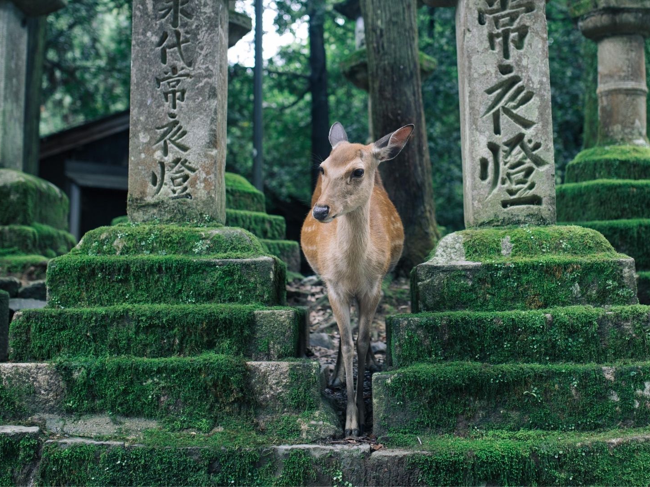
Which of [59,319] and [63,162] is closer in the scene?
[59,319]

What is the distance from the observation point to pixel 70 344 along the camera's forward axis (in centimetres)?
440

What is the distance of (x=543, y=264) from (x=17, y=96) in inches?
243

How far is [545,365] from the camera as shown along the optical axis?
13.7 ft

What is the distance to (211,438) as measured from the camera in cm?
397

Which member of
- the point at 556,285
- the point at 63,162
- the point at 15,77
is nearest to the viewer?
the point at 556,285

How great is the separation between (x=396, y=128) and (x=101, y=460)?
17.9ft

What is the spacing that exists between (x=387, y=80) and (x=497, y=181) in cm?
385

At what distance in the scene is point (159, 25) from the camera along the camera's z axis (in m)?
5.20

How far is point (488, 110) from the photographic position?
4.97m

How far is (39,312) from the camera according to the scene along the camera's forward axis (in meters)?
4.46

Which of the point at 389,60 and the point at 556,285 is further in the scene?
the point at 389,60

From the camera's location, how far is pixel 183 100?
512cm

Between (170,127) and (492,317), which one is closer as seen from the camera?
(492,317)

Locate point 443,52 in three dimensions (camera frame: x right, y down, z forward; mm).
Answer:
(2242, -3616, 13779)

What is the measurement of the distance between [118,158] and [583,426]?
43.7ft

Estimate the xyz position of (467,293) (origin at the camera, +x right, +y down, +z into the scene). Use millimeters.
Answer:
(887, 313, 4531)

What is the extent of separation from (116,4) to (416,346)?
11.8 m

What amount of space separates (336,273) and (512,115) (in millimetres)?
1632

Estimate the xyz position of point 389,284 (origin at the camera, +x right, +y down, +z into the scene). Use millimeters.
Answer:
(734, 471, 8321)

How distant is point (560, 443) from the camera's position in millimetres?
3835

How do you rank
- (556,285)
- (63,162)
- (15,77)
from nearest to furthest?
(556,285)
(15,77)
(63,162)

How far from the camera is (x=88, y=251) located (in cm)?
485
